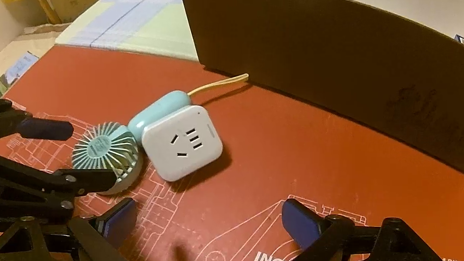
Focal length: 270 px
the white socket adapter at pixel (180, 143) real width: 56 millimeters
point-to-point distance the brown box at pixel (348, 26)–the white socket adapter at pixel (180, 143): 155 millimeters
